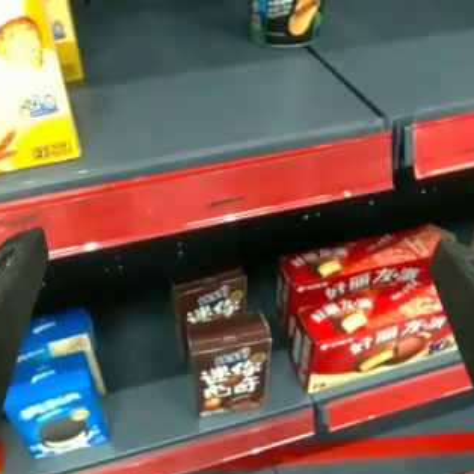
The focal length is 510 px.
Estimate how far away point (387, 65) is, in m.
0.413
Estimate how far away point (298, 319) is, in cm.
63.0
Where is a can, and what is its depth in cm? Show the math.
Location: (298, 29)
Edges: (251, 23), (320, 23)
Size in the image = 320 - 251 = 69 px
Physical size ≈ 6.1 cm
Depth = focal length * physical size / size in the image = 510 * 6.1 / 69 = 45.1 cm
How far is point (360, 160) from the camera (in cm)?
35.4
